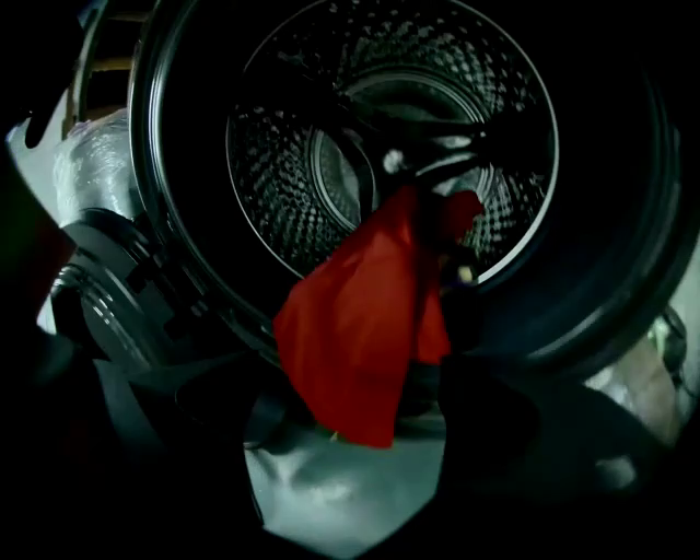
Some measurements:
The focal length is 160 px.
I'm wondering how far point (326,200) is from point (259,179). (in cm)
Approximately 25 centimetres.
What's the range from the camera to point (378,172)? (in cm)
Approximately 44 centimetres.
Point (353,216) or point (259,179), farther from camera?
Point (353,216).
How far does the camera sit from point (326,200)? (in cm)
Approximately 52 centimetres.
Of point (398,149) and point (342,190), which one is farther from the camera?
Point (342,190).
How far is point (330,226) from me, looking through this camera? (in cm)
Approximately 51 centimetres.
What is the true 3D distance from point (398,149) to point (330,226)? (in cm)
Approximately 30 centimetres.
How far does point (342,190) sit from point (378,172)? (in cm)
Approximately 13 centimetres.
